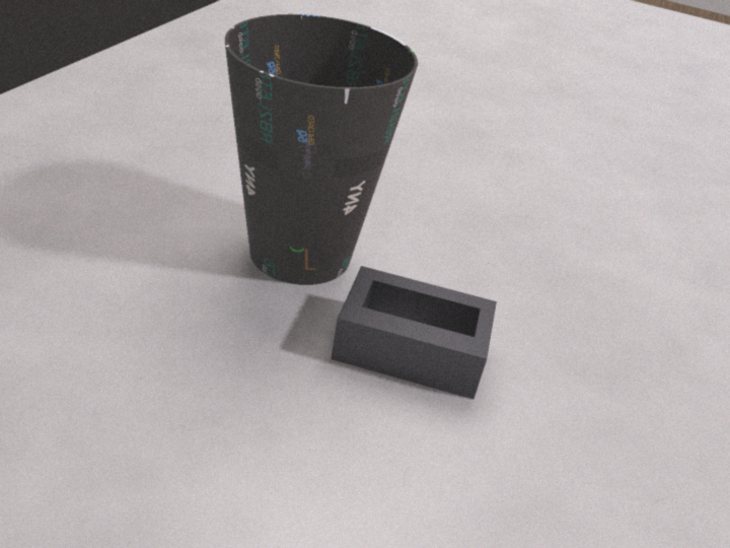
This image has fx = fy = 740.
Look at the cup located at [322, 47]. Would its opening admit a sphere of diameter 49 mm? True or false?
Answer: true
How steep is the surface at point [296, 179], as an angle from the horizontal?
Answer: 82 deg
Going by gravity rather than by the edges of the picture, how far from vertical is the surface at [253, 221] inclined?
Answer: 9 deg
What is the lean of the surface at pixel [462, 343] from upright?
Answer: 90 deg
